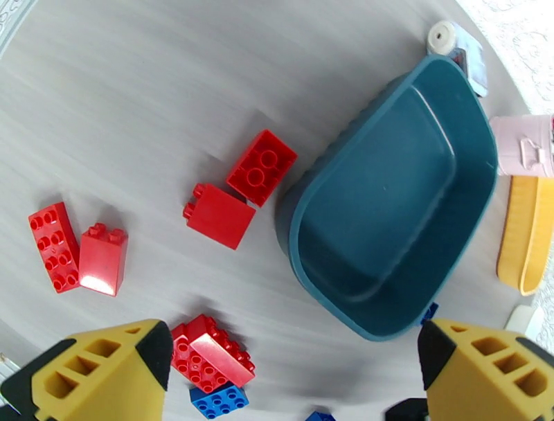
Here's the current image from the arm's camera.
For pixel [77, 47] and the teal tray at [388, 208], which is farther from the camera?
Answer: the teal tray at [388, 208]
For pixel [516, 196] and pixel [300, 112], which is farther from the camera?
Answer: pixel [516, 196]
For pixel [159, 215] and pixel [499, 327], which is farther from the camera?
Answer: pixel [499, 327]
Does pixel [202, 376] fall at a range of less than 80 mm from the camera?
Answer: no
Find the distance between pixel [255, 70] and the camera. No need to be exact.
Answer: 218 mm
